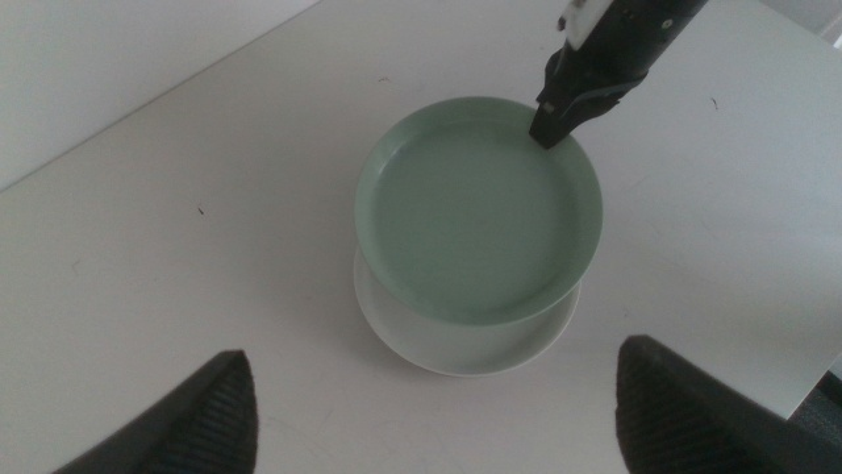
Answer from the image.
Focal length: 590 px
Compared with the jaws, the white bowl at column 394, row 328 is off to the left.
Compared with the jaws, the pale mint green bowl at column 476, row 210 is off to the right.
The pale mint green bowl at column 476, row 210 lies ahead of the gripper tips, along the gripper axis, by 334 mm.
